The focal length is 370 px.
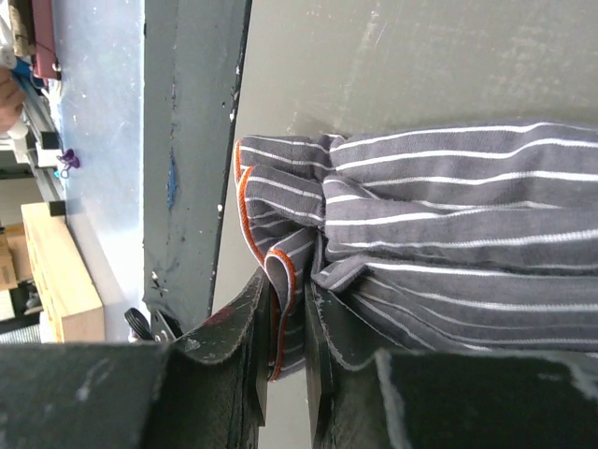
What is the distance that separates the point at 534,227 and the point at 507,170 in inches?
0.58

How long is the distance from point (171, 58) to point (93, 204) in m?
0.310

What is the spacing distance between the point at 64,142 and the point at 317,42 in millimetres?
555

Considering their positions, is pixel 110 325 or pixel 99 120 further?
pixel 110 325

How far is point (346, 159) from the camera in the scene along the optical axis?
0.395 ft

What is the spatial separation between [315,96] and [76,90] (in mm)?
416

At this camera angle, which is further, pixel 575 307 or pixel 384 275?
pixel 384 275

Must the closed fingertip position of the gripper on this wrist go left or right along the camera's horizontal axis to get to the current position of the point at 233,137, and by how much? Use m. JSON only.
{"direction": "left", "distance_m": 0.031}

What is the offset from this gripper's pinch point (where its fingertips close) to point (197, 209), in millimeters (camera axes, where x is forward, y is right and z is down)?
(84, -61, -32)

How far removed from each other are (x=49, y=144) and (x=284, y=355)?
0.626 meters

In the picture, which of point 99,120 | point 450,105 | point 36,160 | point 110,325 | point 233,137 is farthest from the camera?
point 36,160

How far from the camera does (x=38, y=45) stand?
18.18 inches

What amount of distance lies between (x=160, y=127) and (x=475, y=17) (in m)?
0.212

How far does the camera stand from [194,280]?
25.7 cm

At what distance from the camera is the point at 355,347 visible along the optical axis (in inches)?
2.95

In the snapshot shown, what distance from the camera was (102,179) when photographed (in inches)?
15.87

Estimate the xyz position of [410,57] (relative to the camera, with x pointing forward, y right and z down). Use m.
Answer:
(0.107, 0.033, -0.050)

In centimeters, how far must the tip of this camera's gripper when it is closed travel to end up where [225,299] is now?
9.3

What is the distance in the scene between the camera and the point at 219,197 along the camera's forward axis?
211mm

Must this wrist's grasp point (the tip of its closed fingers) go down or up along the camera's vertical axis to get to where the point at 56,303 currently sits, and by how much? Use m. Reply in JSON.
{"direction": "down", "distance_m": 0.087}

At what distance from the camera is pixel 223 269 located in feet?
0.734

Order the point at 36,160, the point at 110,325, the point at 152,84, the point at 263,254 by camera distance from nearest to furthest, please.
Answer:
1. the point at 263,254
2. the point at 152,84
3. the point at 110,325
4. the point at 36,160

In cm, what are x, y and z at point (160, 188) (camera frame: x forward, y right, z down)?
(26.9, -10.2, -2.9)

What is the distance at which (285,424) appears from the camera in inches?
7.73

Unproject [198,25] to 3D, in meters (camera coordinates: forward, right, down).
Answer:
(0.193, -0.053, -0.107)

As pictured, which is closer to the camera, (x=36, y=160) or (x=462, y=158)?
(x=462, y=158)

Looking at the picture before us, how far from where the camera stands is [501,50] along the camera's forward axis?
0.291 feet
